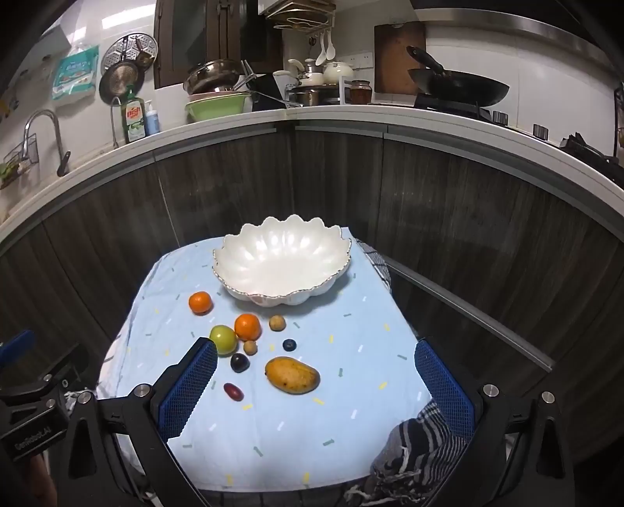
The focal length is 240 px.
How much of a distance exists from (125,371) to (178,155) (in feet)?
1.81

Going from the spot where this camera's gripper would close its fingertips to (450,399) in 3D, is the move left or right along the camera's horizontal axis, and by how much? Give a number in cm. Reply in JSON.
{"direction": "right", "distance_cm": 4.9}

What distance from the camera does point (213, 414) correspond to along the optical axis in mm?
267

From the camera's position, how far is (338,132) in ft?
1.85

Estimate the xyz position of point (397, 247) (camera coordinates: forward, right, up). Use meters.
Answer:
(0.588, 0.209, 0.053)

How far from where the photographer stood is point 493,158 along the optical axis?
0.31 meters

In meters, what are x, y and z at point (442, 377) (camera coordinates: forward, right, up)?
(0.077, 0.049, -0.042)

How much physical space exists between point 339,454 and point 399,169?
21.28 inches

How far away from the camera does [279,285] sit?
0.48 m

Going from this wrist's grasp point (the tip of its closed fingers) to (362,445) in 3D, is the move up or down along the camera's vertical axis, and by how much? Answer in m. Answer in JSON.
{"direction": "down", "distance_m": 0.182}

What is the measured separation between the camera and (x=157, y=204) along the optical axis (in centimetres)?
55.8

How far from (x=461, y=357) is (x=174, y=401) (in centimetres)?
68.1

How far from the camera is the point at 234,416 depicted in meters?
0.27

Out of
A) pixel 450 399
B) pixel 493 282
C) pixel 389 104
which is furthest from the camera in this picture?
pixel 389 104

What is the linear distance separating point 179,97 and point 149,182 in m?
0.64

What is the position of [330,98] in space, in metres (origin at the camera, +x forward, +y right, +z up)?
(0.976, 0.074, 0.846)

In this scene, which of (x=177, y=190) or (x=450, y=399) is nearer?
(x=450, y=399)

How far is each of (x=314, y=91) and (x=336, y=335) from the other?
3.950 ft

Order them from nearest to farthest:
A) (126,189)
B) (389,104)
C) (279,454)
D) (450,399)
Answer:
1. (450,399)
2. (279,454)
3. (126,189)
4. (389,104)

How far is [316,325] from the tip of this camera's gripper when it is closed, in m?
0.28

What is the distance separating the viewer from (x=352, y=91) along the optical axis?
2.857 ft

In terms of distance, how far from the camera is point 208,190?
0.65m

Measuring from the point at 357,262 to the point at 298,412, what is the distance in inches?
13.58

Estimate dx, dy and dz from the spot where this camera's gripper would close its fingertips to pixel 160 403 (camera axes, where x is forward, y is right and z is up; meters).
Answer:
(-0.072, -0.053, -0.008)

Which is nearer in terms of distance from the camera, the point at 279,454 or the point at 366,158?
the point at 279,454

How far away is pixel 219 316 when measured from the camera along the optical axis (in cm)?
42.3
